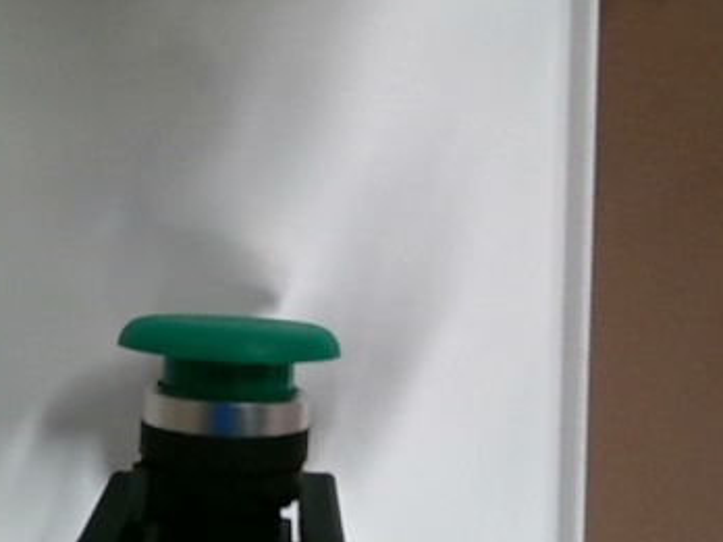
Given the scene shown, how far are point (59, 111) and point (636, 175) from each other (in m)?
0.186

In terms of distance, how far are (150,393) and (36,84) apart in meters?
0.077

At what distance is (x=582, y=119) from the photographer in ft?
0.653

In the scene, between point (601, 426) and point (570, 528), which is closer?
point (570, 528)

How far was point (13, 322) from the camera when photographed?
0.554ft

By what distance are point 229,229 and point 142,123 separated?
3.0cm

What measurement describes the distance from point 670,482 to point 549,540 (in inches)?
3.92

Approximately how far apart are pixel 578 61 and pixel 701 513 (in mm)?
176

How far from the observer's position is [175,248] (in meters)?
0.177

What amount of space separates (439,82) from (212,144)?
0.055 metres

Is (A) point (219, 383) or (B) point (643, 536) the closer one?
(A) point (219, 383)

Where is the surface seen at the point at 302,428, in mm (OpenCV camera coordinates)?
(-10, 27, 140)

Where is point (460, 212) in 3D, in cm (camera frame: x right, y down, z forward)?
(2.3, -1.4, 19.3)

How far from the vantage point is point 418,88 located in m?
0.188

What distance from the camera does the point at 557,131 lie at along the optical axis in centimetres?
19.8

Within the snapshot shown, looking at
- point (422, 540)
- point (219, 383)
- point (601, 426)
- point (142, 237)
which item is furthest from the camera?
point (601, 426)

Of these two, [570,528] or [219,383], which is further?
[570,528]

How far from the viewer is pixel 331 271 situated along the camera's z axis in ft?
0.612

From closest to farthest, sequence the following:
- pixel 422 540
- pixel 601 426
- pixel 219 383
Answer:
1. pixel 219 383
2. pixel 422 540
3. pixel 601 426

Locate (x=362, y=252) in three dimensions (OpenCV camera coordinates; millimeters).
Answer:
(0, -5, 188)

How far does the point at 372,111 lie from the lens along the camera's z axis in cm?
18.6

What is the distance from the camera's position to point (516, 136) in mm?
195

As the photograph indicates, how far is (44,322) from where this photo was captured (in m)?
0.171
